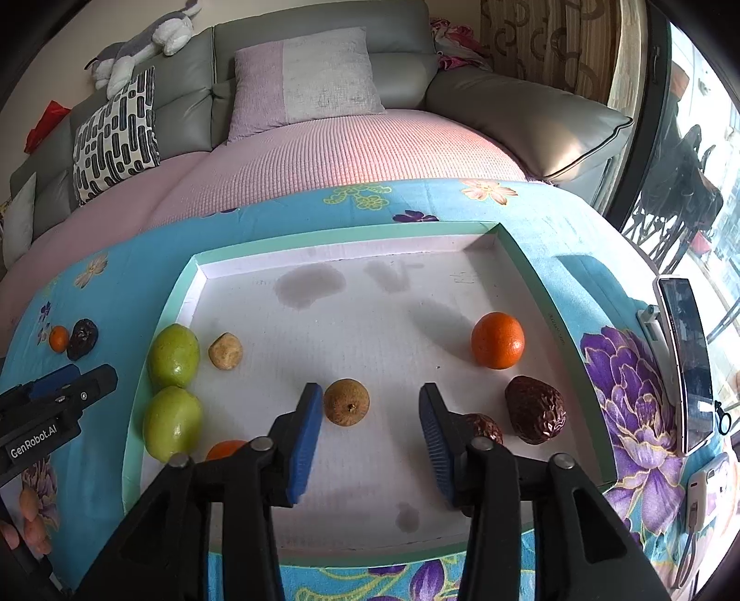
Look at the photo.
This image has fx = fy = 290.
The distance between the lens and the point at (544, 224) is 27.4 cm.
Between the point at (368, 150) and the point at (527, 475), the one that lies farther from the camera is the point at (368, 150).
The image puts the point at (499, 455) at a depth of 6.8 cm.
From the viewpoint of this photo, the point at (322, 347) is 19.1 cm away.
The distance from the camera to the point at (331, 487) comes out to 13.5 cm.
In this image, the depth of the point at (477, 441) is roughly 7.6 cm.
